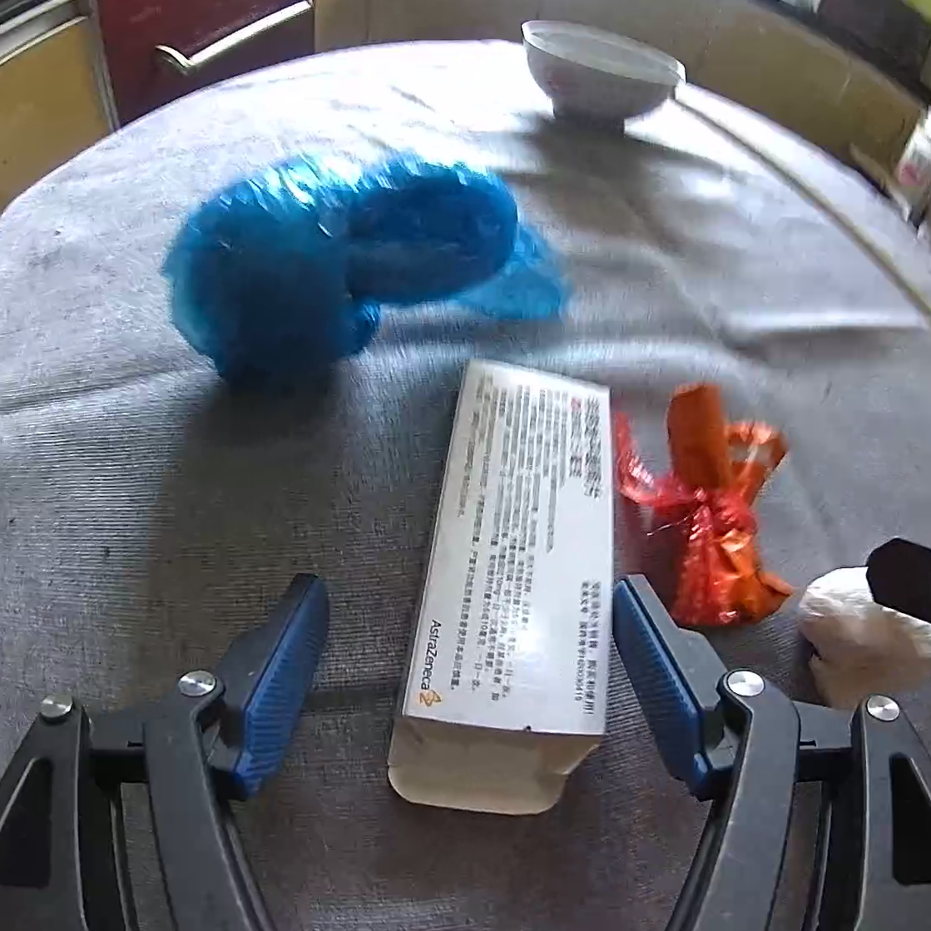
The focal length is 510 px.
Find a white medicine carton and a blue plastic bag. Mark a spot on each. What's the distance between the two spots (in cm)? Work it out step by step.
White medicine carton: pixel (522, 554), depth ≈ 12.2 cm
Blue plastic bag: pixel (335, 267), depth ≈ 12.3 cm
Difference in the image plane ≈ 8.7 cm
Depth difference = 12.3 − 12.2 = 0.1 cm
Distance = √(difference in the image plane² + depth difference²) = √(8.7² + 0.1²) = 8.7 cm
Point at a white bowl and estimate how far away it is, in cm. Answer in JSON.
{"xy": [597, 76], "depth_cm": 24.7}
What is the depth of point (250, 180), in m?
0.119
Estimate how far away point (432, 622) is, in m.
0.112
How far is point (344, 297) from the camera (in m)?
0.130
